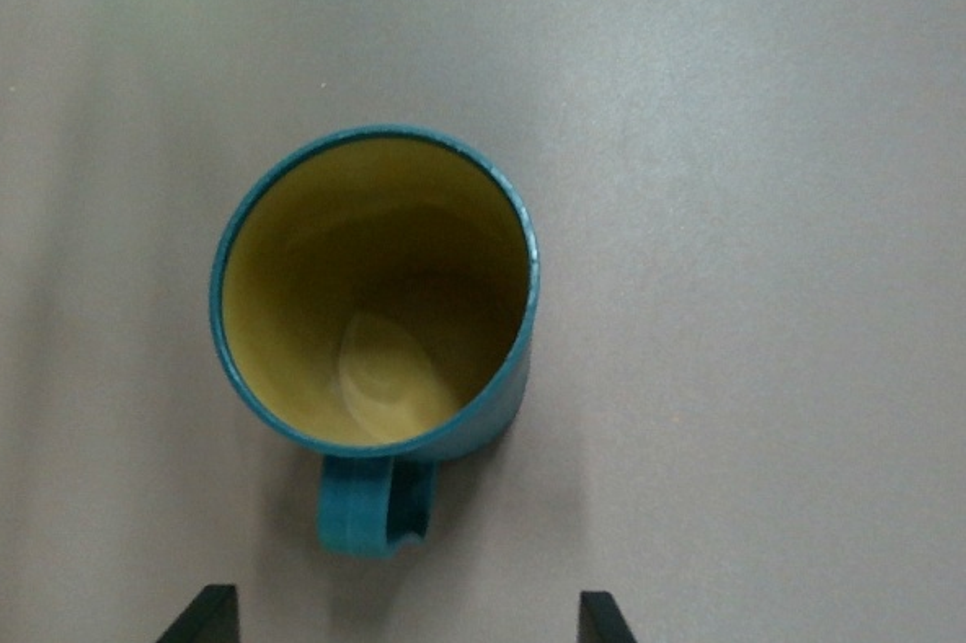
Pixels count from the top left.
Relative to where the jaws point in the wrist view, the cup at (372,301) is 9.0 cm up.
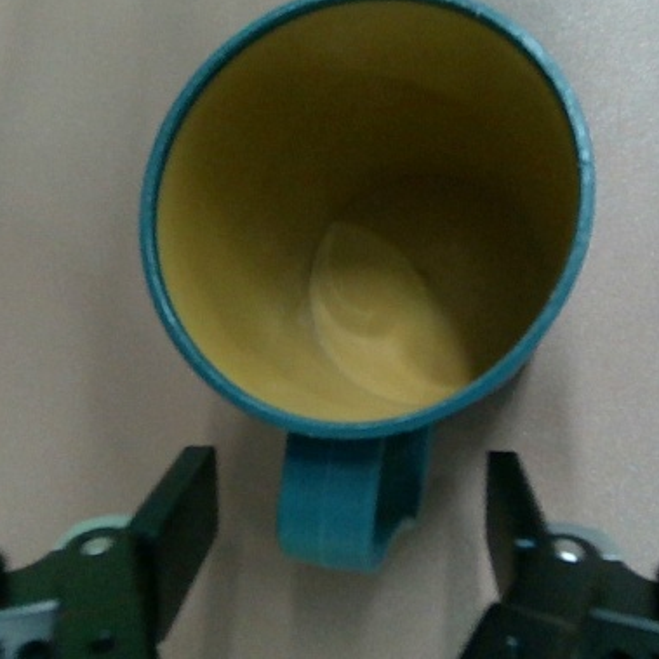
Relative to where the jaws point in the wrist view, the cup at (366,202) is 7.2 cm up.
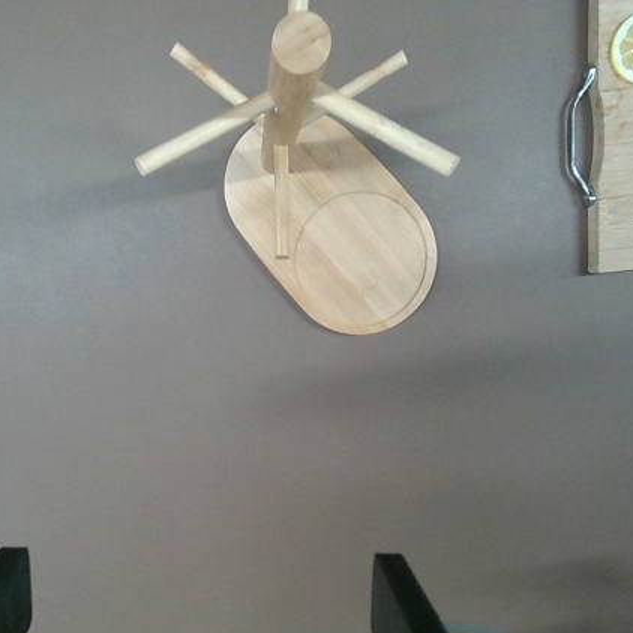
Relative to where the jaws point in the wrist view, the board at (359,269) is 11.8 cm up.
